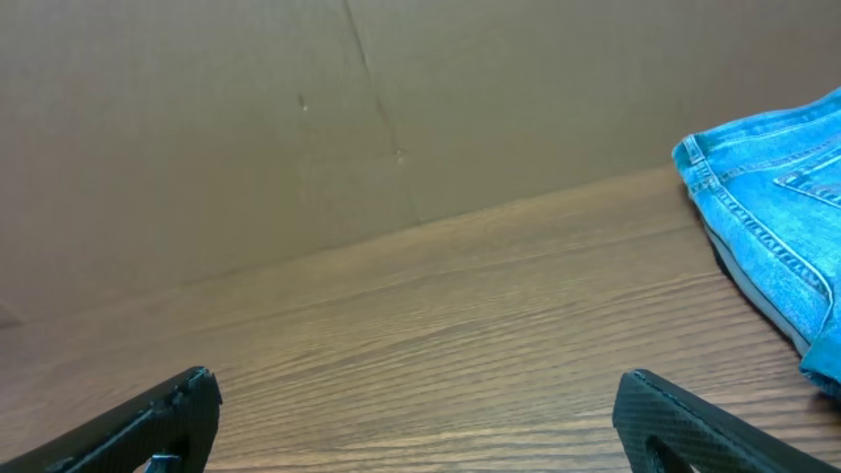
Estimate the camera's range to the back pocket.
Options: 31 inches | 14 inches
14 inches
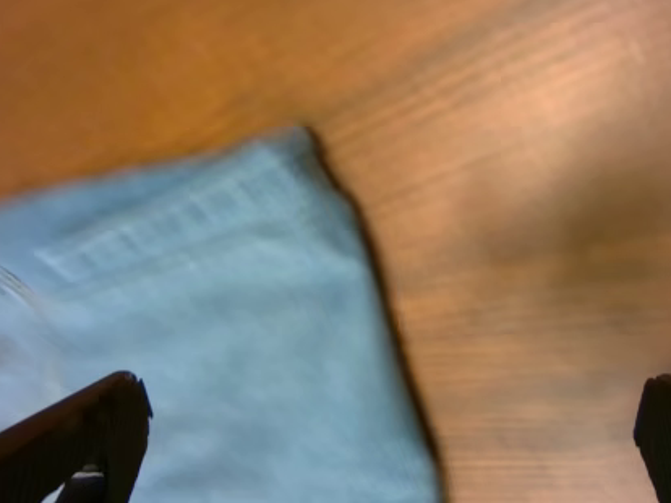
Estimate the camera's range to the denim.
Options: 12 inches | 22 inches
12 inches
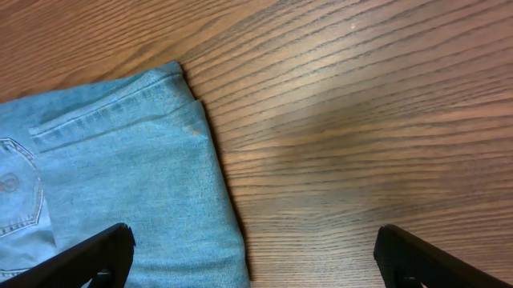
Estimate the camera's range to the back pocket.
Options: 6 inches | 3 inches | 13 inches | 27 inches
13 inches
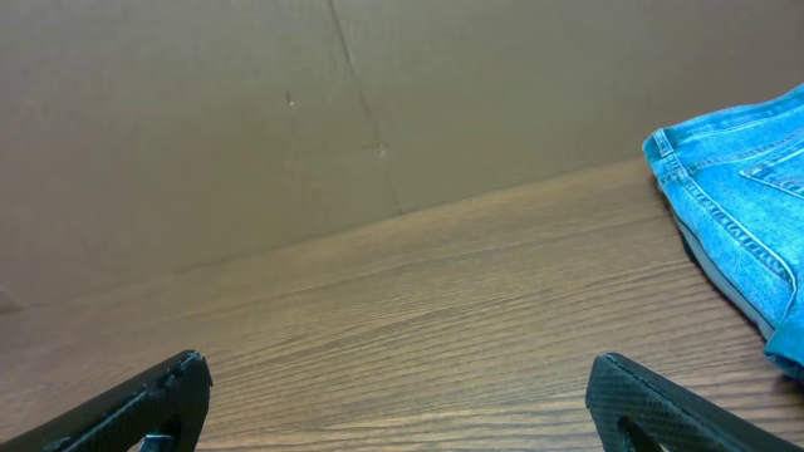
Estimate the camera's range to the back pocket.
Options: 14 inches | 22 inches
14 inches
